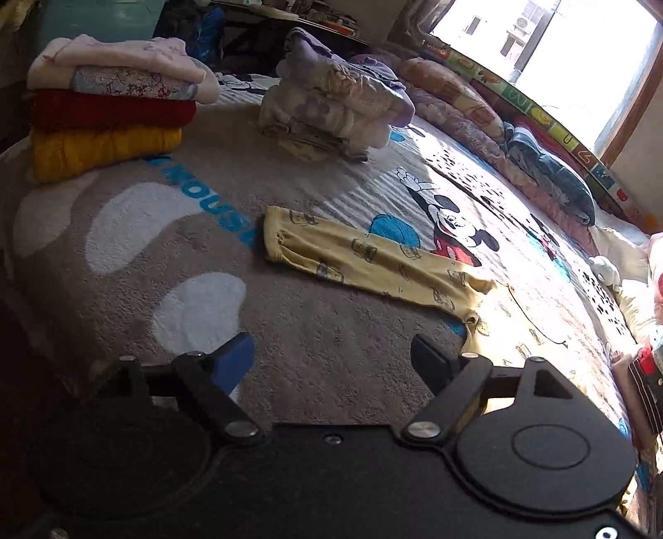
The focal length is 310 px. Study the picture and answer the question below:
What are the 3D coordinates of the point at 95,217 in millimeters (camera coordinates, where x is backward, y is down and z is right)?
(-215, -45, -213)

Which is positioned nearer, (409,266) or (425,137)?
(409,266)

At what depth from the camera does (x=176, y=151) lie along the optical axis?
31.8cm

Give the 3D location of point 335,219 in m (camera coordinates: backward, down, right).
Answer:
(-0.351, -0.054, 0.002)

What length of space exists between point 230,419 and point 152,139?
0.325 meters

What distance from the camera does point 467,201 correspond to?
610 millimetres

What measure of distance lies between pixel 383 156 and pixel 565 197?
3.572 feet

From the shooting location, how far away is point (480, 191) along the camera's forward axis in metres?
0.719

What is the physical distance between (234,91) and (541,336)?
0.693 m

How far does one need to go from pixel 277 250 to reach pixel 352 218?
0.432 ft

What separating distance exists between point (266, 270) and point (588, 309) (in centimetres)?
79.0

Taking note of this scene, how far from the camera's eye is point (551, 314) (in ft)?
1.489

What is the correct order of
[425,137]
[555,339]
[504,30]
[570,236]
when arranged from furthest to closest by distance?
1. [504,30]
2. [570,236]
3. [425,137]
4. [555,339]

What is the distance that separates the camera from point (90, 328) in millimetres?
161

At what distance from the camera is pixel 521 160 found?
3.667 ft

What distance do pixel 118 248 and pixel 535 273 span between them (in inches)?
26.75

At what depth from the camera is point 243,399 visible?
183mm

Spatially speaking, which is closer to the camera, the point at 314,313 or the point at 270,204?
the point at 314,313

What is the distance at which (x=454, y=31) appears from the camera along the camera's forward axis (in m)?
1.311

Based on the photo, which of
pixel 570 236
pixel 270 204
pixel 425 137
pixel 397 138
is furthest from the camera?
pixel 570 236

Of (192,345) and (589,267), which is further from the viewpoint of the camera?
(589,267)

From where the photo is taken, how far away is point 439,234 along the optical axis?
1.441 feet

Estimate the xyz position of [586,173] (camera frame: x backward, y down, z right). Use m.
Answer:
(-1.226, -0.525, 1.408)
